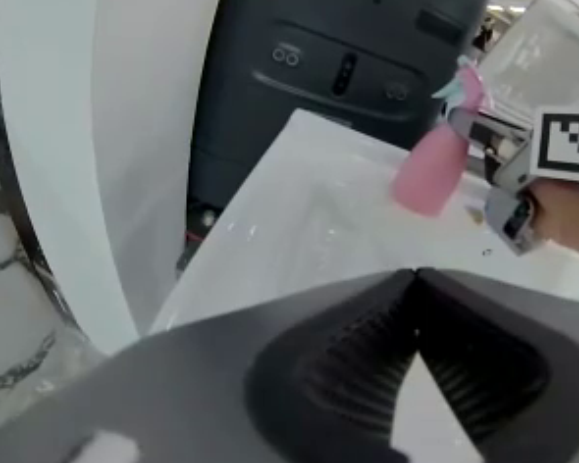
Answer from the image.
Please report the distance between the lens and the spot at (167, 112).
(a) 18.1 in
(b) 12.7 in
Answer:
(a)
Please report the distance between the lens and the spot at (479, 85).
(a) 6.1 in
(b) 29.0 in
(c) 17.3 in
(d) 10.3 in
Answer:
(d)
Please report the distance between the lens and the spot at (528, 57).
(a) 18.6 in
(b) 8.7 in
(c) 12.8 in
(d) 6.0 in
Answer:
(a)
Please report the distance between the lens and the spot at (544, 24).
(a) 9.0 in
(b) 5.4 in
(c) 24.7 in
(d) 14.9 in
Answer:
(d)
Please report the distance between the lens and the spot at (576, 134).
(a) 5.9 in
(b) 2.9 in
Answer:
(a)
